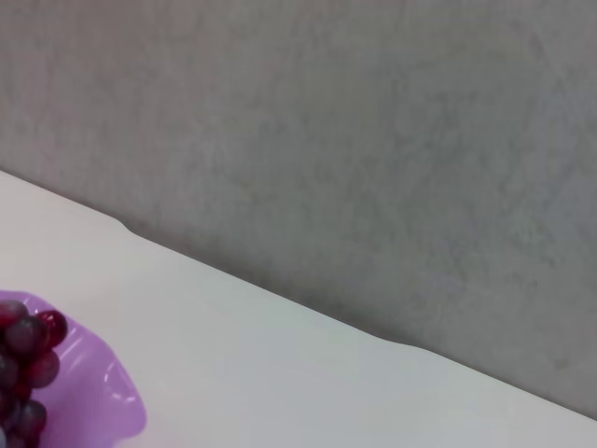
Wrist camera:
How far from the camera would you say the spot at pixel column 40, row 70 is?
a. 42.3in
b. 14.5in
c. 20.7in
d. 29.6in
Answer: d.
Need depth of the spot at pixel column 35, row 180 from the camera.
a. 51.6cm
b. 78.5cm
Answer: b.
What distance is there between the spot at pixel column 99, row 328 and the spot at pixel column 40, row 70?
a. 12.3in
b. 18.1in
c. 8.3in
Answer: b.
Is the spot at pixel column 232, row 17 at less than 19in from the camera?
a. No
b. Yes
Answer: a.
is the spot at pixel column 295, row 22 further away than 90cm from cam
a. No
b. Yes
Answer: a.
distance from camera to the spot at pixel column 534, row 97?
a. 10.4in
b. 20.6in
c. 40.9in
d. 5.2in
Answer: b.
